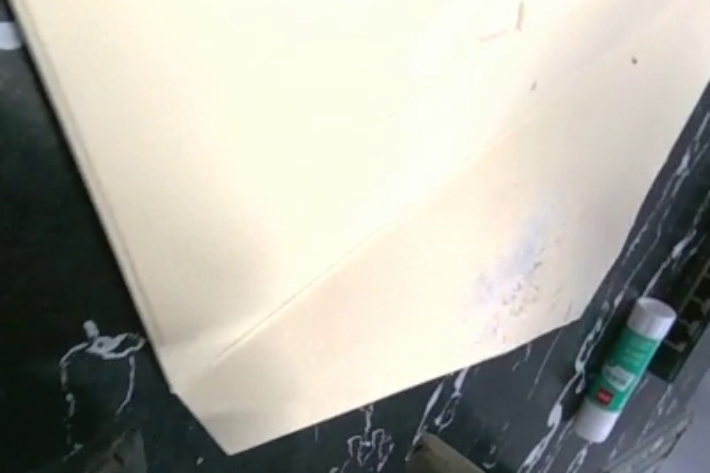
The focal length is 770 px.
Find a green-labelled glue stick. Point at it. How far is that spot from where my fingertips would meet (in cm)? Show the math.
Where the fingertips would meet: pixel (271, 442), depth ≈ 14.9 cm
Green-labelled glue stick: pixel (648, 321), depth ≈ 37.4 cm
Forward = object depth − fingertip depth = 37.4 − 14.9 = 22.5 cm
Right of the fingertips ≈ 18.1 cm
Down from the fingertips ≈ -3.2 cm
Total distance = √(forward² + right² + down²) = √(22.5² + 18.1² + (-3.2)²) = 29.1 cm
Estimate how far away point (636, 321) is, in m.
0.38
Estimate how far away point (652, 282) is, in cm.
38.9
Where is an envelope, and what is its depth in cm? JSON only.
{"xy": [372, 100], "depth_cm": 15.5}
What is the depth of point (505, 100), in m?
0.19
